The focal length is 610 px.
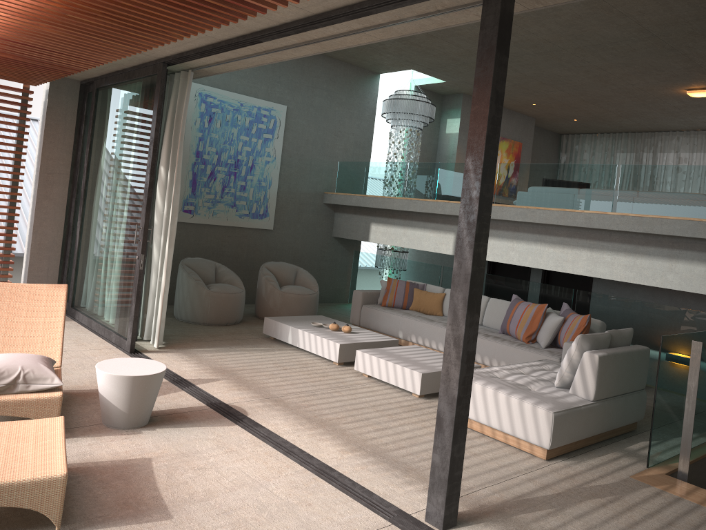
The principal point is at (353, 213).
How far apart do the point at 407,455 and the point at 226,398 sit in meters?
1.62

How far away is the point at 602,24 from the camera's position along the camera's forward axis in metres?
7.54

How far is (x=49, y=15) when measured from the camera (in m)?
4.33

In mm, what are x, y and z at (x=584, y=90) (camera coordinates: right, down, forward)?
(4150, -2206, 10931)

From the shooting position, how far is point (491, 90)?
127 inches

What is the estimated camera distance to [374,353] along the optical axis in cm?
613

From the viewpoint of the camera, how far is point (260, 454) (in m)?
3.99

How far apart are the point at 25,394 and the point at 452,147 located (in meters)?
9.74

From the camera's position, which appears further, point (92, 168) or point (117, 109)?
point (92, 168)

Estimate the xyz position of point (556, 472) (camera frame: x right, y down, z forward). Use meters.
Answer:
(1.40, 1.78, 4.20)

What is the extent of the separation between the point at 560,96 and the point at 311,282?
6.15m

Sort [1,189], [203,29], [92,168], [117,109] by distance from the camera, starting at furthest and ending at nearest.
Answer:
[1,189] > [92,168] > [117,109] > [203,29]

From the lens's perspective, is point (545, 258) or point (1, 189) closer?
point (545, 258)

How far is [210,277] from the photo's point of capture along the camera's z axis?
27.2 feet

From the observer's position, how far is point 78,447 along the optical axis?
12.4 ft

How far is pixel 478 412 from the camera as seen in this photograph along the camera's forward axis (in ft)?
15.7

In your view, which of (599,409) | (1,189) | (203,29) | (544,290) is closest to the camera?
(203,29)

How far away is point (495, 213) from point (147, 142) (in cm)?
441

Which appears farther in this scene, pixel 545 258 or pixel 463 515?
pixel 545 258

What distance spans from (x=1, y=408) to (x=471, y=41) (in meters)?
7.36

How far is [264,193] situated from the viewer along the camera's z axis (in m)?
9.87

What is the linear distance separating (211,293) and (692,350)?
5.44 m

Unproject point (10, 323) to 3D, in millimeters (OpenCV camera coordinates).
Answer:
(-2526, 807, 4495)
